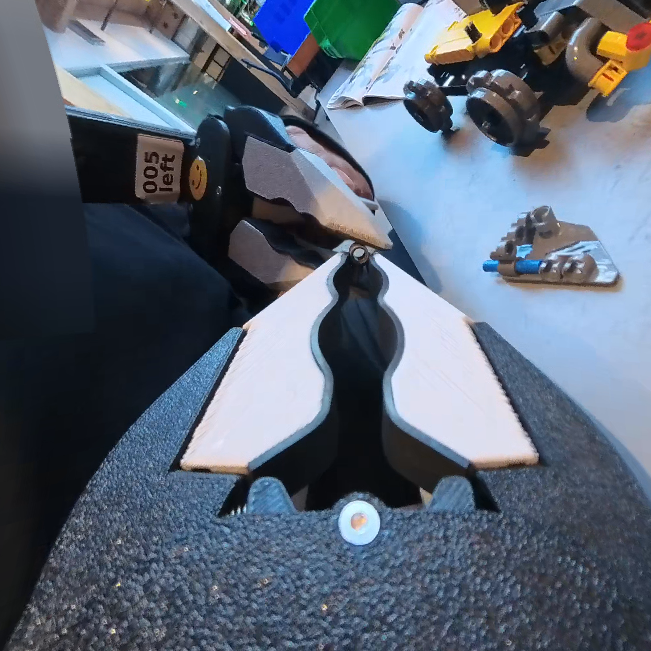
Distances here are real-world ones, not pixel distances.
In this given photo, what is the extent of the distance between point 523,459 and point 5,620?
7.40 inches

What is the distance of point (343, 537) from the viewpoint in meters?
0.05

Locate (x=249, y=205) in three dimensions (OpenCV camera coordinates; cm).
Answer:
(-4.3, -7.1, 20.8)

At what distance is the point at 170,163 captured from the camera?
0.22 m

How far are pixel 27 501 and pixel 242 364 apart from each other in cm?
14.3

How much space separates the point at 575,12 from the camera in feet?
0.37

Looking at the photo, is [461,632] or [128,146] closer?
[461,632]

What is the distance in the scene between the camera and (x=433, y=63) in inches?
8.29

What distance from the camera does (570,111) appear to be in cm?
14.2

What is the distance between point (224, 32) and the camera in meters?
4.18

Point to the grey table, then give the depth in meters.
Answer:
[629,351], 0.090 meters

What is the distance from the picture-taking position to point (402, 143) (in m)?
0.27

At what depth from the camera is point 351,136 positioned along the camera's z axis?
0.40m

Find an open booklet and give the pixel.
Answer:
[379,69]

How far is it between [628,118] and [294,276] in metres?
0.15

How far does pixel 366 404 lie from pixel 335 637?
0.14 meters

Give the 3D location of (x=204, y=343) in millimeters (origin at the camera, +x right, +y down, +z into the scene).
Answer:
(-78, 10, 250)

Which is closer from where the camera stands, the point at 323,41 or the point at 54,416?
the point at 54,416

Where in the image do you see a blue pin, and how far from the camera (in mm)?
[527,267], 120 mm
